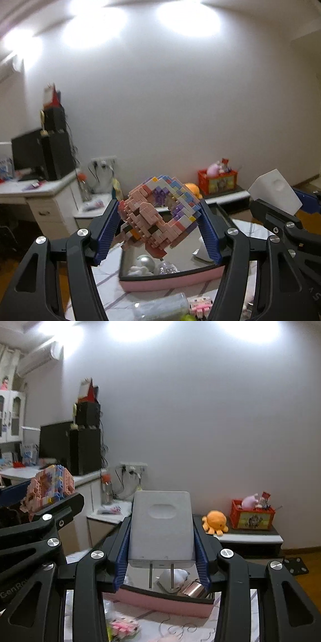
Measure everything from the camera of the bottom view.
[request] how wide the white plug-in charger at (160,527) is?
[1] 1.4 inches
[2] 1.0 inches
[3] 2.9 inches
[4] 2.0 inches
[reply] 1
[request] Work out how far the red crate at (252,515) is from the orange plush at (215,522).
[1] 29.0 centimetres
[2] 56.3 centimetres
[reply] 1
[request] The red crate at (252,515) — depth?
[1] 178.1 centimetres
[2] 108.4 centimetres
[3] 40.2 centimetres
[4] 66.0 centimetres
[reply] 2
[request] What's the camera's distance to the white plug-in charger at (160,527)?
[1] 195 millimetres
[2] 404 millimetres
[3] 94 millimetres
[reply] 3
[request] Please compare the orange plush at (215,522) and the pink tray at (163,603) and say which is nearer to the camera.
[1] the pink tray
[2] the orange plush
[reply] 1
